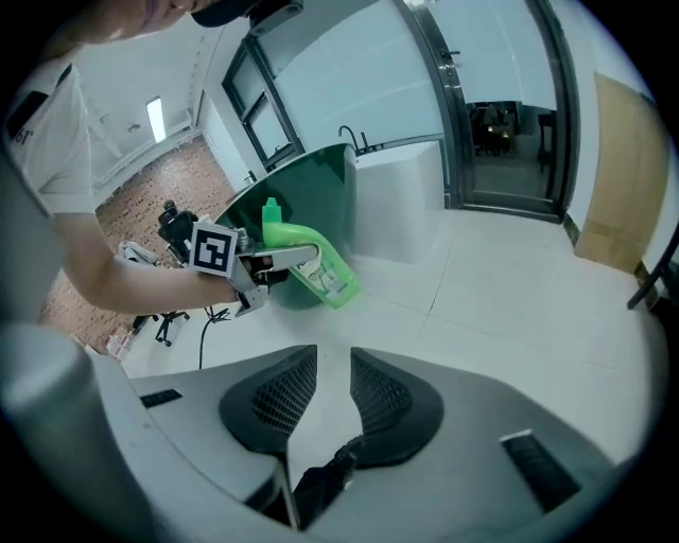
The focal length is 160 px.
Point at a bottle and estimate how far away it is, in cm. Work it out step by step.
Location: (331, 280)
Edge pixels: (262, 209), (351, 298)
Span in the image = √((351 - 262)² + (298 - 209)²) = 126 px
Physical span ≈ 23.8 cm
Distance = focal length × physical span / span in the image = 160 × 23.8 / 126 = 30.2 cm
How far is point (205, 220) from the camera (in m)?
2.248
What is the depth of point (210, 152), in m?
2.300
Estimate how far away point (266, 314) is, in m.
0.984
